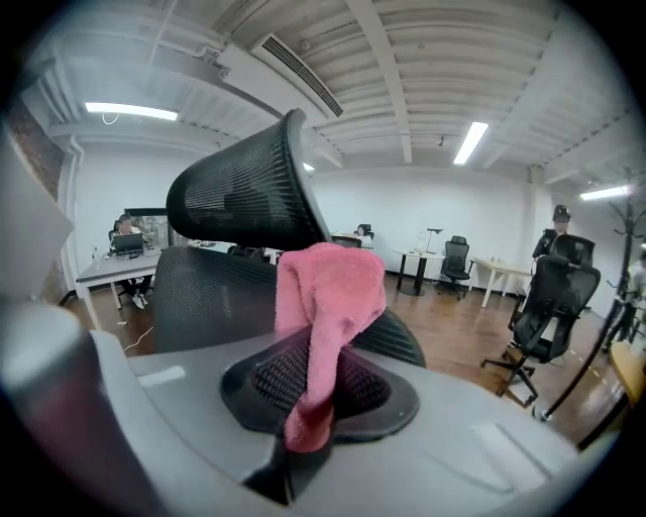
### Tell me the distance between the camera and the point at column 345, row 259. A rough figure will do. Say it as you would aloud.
one hundred one millimetres

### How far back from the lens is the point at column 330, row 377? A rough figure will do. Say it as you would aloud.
eighty-six millimetres

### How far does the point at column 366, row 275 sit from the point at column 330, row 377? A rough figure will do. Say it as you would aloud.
seventy-four millimetres

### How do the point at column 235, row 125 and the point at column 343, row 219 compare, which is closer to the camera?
the point at column 235, row 125

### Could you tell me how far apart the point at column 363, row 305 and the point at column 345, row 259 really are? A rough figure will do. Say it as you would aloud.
thirty-two millimetres

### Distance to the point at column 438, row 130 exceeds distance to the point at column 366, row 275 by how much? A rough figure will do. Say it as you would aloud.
one thousand seven hundred thirty-one millimetres

